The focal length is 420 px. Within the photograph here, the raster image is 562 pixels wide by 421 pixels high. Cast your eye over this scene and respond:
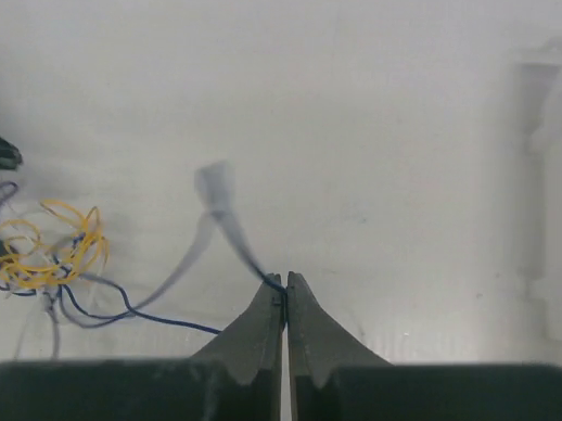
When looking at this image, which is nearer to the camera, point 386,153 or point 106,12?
point 386,153

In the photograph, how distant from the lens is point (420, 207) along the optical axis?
0.256 m

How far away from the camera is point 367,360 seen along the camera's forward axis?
0.075m

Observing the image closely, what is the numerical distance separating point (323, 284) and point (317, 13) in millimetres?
192

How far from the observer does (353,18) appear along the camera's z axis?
0.988 ft

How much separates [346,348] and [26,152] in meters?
0.283

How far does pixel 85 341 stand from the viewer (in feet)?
0.802

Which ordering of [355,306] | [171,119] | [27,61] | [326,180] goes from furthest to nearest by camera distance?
[27,61] → [171,119] → [326,180] → [355,306]

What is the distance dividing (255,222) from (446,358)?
0.440ft

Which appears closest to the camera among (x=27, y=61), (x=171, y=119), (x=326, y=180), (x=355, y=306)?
(x=355, y=306)

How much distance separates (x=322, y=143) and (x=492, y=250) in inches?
4.76

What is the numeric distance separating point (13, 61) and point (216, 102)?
15.5cm

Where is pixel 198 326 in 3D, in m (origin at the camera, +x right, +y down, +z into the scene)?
(-0.048, 0.067, 0.243)

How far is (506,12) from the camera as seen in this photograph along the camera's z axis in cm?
29.4

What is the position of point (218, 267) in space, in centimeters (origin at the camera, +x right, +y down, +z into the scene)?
(-3.7, 3.4, 25.3)

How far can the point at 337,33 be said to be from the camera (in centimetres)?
29.8

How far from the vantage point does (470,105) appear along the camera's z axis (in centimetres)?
27.4

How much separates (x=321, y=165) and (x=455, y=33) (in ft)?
0.439

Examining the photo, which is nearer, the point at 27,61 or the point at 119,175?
the point at 119,175

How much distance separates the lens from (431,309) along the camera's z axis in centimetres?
23.6

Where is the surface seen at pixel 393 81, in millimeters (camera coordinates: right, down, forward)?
(75, -85, 284)

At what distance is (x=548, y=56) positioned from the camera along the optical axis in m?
0.281

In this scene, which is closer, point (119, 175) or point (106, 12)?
point (119, 175)
